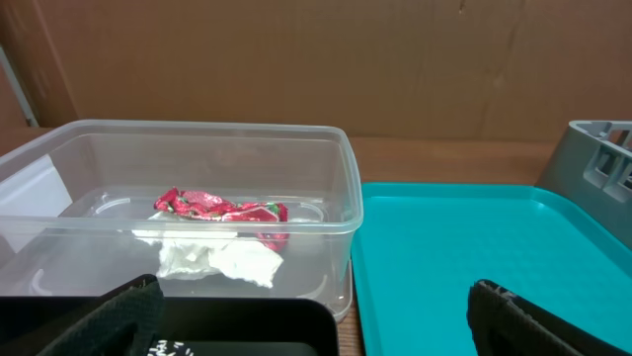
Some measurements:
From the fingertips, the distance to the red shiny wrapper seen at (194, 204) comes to 28 centimeters.
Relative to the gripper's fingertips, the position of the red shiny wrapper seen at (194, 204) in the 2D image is higher.
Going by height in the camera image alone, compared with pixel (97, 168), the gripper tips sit lower.
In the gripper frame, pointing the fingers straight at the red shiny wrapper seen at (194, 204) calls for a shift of 13 centimeters to the left and 10 centimeters down.
